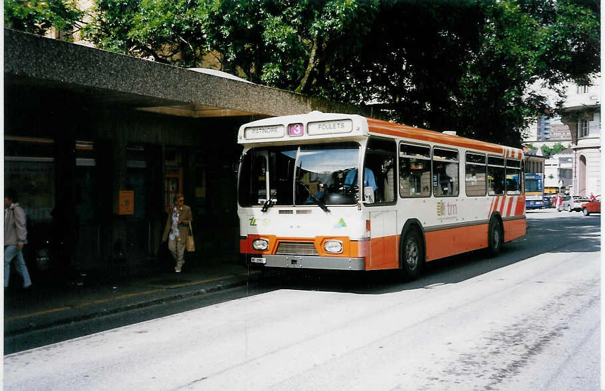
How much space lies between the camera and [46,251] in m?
11.8

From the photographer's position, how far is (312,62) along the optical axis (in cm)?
1783

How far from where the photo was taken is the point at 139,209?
1489 cm

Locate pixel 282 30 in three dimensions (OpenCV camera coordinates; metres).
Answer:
(-0.53, -4.47, 16.33)

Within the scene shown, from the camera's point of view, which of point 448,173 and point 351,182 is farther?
point 448,173

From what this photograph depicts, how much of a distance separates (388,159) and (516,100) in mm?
14097

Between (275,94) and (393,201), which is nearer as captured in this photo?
(393,201)

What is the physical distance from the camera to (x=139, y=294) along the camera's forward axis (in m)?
10.4

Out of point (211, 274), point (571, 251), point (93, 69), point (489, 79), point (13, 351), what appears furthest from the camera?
point (489, 79)

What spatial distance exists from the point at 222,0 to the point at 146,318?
10914mm

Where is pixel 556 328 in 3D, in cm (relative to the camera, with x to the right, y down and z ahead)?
(318, 166, 752)

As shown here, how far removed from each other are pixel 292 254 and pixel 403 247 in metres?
2.12

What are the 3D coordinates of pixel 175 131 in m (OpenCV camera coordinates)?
(-3.22, -1.61, 15.23)

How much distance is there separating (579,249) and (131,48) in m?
16.1

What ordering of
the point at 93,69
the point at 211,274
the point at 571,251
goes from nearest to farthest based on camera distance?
the point at 93,69 < the point at 211,274 < the point at 571,251

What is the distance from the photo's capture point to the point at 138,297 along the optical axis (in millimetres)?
10047

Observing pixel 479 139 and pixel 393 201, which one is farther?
pixel 479 139

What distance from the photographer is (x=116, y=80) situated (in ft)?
32.6

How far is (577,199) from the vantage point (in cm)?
4791

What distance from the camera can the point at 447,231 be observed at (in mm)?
13109

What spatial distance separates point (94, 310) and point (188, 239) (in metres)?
4.09

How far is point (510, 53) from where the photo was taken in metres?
21.4

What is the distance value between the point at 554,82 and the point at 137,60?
21.1 m
